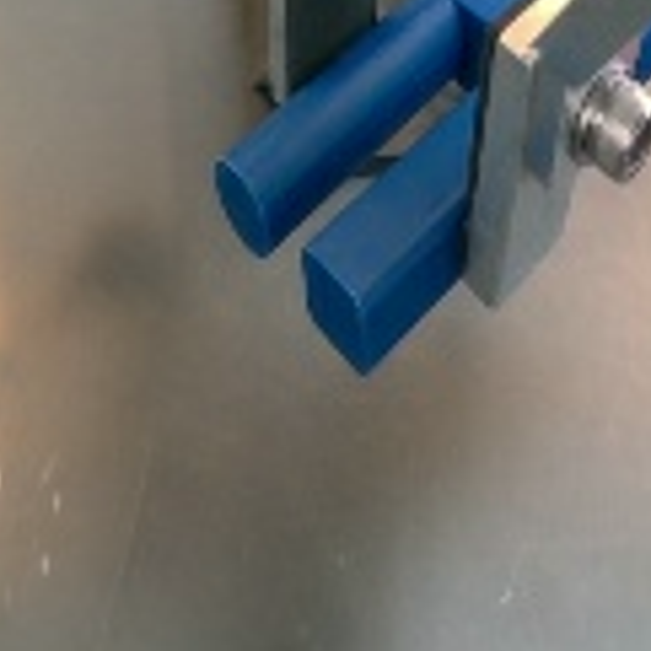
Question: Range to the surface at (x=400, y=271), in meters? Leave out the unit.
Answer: 0.127

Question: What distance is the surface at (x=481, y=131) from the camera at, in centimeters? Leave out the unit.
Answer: 11.7

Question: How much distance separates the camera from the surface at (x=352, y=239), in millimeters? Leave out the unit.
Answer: 129

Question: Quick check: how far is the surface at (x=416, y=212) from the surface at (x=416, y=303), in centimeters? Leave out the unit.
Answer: 1.1

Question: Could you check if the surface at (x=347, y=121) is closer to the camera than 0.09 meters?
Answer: No

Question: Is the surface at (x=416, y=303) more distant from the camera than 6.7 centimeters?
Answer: Yes

